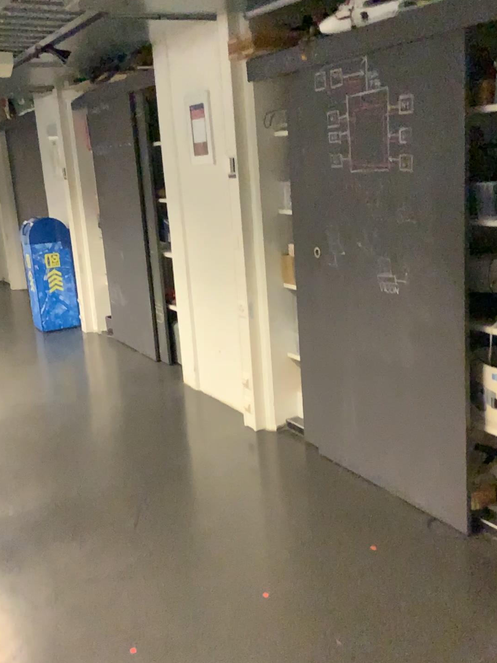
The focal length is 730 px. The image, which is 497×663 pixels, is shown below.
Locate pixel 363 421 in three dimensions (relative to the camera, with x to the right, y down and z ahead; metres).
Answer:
(0.53, 0.41, 3.37)

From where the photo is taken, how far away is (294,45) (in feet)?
11.4

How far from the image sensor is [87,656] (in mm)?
2357

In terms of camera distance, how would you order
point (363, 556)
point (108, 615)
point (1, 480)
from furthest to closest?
point (1, 480)
point (363, 556)
point (108, 615)

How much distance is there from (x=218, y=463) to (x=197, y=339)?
1.22 m

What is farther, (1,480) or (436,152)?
(1,480)

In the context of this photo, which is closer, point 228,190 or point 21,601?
point 21,601

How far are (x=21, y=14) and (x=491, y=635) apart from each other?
2.79 metres

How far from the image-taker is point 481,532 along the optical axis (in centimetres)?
289

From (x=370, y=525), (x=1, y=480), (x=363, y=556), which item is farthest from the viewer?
(x=1, y=480)

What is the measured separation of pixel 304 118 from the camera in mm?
3350

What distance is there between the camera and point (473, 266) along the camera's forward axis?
113 inches

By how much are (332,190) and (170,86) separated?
1.80m

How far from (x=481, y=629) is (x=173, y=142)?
339 cm

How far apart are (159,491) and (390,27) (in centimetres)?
226

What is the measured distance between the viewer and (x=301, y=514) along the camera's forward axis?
124 inches

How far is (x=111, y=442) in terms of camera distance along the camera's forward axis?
13.7 feet

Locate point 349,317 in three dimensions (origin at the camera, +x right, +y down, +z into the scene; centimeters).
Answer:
(46, -6, 333)

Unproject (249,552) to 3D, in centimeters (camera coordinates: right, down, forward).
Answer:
(1, 86, 289)

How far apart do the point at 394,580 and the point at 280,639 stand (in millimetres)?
504

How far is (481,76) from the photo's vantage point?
8.69 feet

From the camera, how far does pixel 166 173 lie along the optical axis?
4.86 meters

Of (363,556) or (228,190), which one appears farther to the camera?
(228,190)
